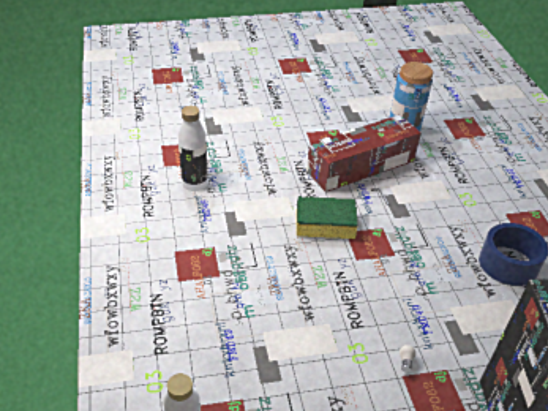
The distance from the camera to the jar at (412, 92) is 48.4 inches.
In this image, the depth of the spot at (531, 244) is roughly 41.2 inches.
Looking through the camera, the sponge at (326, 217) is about 42.0 inches away.
